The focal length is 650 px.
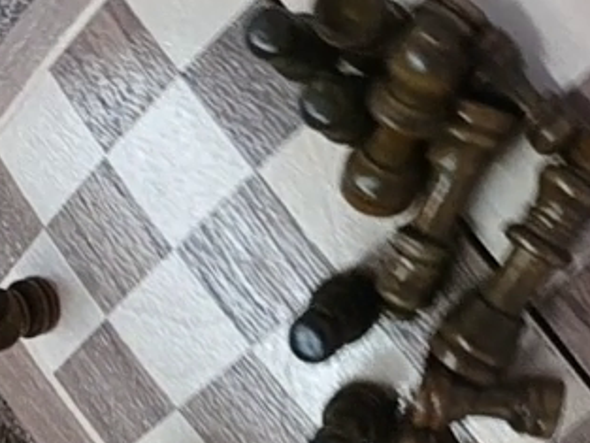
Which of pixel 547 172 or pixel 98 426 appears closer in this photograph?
pixel 547 172

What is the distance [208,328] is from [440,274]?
62 mm

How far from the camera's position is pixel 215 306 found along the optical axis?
0.157 metres

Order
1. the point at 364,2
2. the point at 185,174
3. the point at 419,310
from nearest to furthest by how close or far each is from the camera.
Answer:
the point at 364,2 → the point at 419,310 → the point at 185,174

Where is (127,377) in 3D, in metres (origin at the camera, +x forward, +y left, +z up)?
(0.170, 0.046, -0.042)

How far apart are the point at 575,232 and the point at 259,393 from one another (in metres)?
0.085

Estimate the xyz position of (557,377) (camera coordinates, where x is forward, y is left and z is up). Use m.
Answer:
(0.125, -0.054, -0.033)

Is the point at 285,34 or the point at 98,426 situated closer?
the point at 285,34

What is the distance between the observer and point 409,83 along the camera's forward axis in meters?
0.104

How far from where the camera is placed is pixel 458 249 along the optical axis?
135mm

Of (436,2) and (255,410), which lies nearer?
(436,2)

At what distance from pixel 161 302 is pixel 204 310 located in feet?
0.041

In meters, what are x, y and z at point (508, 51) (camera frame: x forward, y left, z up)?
(0.114, -0.040, 0.032)

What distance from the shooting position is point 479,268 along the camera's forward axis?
0.440 ft

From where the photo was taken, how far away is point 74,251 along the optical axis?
0.557ft

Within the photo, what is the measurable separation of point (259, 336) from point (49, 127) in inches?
3.14

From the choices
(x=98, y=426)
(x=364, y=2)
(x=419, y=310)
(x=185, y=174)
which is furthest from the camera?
(x=98, y=426)

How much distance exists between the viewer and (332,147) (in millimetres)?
142

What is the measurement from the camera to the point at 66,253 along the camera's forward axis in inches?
6.72

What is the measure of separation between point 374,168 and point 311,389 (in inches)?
2.36

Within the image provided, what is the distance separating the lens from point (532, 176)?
12.8 centimetres

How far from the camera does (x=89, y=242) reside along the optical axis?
16.8 centimetres

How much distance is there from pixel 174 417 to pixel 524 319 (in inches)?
3.74
